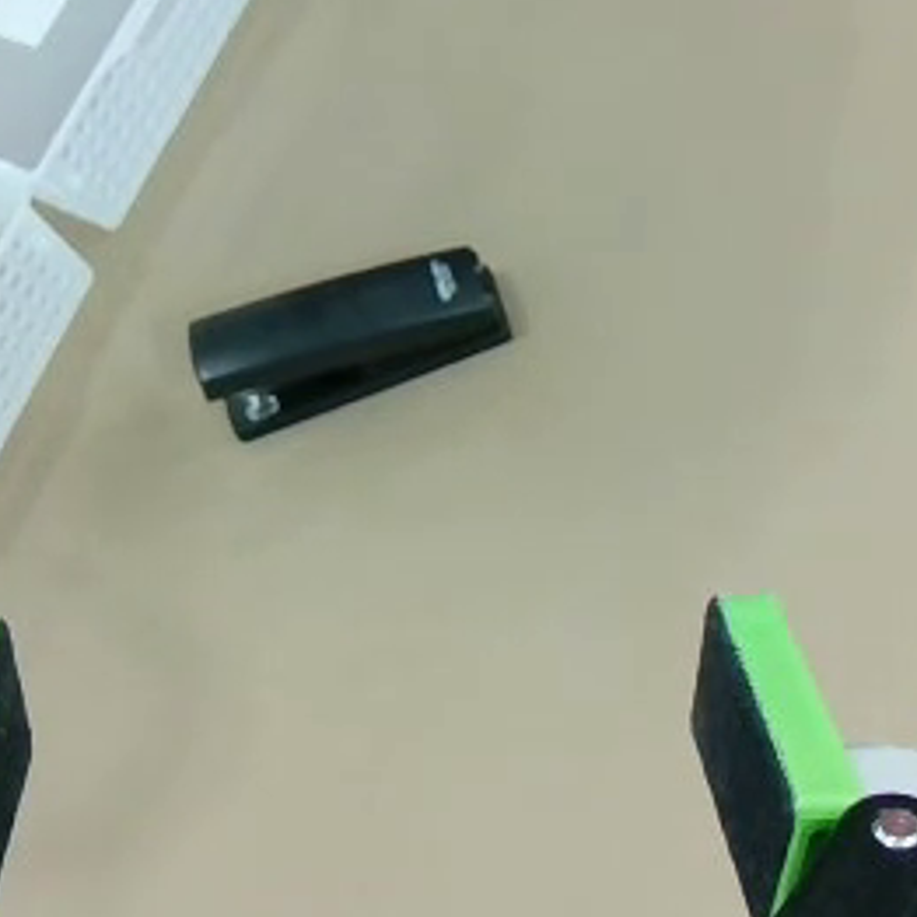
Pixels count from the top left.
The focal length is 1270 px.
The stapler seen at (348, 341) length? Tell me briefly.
11.5 centimetres, roughly.
